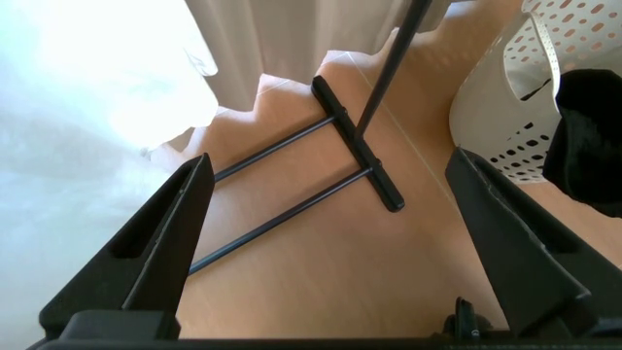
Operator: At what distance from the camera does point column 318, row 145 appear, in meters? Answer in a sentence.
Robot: Point column 318, row 145 is at a depth of 0.799 m.
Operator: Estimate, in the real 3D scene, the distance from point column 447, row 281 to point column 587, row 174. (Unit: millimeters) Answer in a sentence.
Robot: Point column 447, row 281 and point column 587, row 174 sit about 364 mm from each other.
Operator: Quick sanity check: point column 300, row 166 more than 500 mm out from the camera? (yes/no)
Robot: Yes.
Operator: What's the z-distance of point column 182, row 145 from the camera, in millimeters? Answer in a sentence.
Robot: The depth of point column 182, row 145 is 737 mm.
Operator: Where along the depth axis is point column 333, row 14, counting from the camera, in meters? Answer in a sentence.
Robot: In camera coordinates, point column 333, row 14 has a depth of 0.711 m.
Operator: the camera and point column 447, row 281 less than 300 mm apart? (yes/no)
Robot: No.
